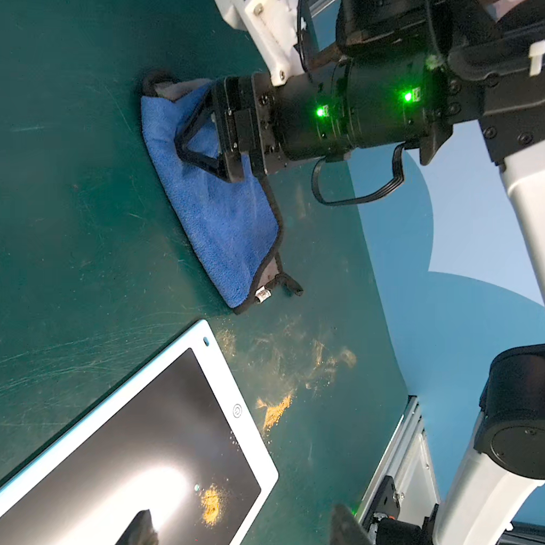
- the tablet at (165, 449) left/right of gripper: left
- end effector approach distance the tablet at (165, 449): 14.4 cm
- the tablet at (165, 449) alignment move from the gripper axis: left by 6.2 cm, down by 14.0 cm
